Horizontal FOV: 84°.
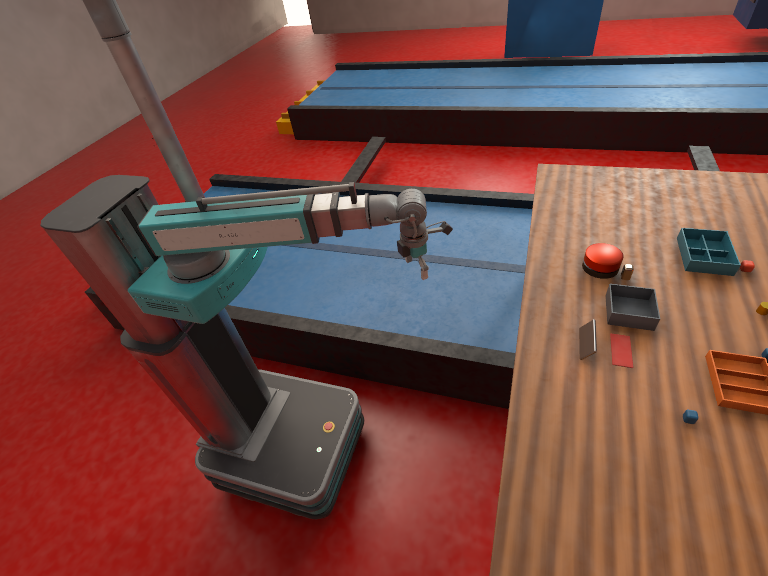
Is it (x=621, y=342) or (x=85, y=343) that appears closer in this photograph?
(x=621, y=342)

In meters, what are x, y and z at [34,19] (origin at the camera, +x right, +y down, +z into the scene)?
(-3.474, -2.669, 4.255)

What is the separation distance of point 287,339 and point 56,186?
3.701 metres

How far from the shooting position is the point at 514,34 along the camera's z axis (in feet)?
14.967

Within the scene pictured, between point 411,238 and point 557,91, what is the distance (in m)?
3.646

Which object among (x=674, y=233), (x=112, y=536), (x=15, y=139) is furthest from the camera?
(x=15, y=139)

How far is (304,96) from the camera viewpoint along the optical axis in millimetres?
4929

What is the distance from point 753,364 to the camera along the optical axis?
1.085 metres

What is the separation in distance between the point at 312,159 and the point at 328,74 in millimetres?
2450

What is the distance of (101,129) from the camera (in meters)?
5.057

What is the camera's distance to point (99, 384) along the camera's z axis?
2.369 meters

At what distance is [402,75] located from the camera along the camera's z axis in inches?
184.29

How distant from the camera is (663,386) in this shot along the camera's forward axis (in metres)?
1.074

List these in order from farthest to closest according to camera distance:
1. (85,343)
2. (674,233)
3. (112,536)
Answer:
(85,343) → (112,536) → (674,233)

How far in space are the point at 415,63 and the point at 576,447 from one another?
4724mm

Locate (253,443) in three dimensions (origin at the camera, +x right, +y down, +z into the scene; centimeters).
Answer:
(-52.0, 61.9, 170.4)

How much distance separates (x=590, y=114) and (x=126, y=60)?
3.435 meters

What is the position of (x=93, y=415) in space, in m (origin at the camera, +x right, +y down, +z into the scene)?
(-1.510, 0.663, 2.224)

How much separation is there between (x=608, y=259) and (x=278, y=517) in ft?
5.213

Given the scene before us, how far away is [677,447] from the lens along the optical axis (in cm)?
96.4

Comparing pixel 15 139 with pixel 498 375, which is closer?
pixel 498 375

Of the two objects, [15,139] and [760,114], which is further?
[15,139]

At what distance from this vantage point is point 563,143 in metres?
3.632
